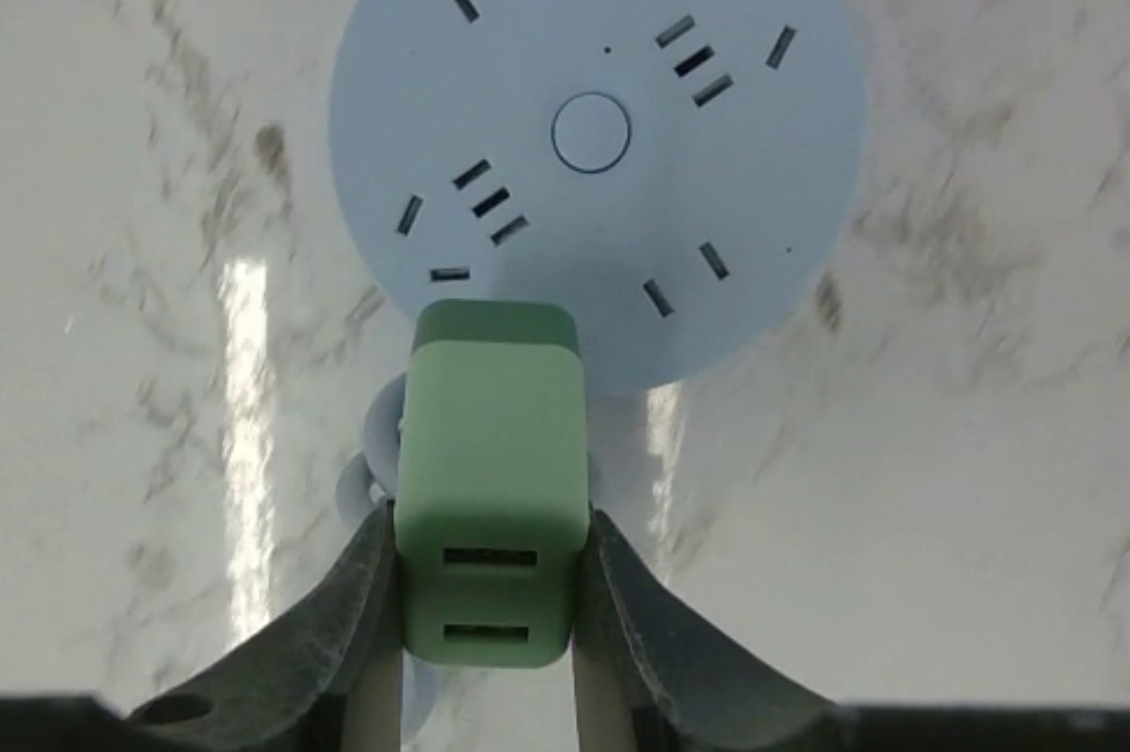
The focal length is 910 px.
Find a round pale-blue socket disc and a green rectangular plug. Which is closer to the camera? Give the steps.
Round pale-blue socket disc: at (603, 126), depth ≈ 18.3 cm
Green rectangular plug: at (494, 484), depth ≈ 12.5 cm
Compare the depths: 12.5 < 18.3
Answer: green rectangular plug
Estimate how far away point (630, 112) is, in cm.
18.2
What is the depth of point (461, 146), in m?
0.187
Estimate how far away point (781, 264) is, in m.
0.190
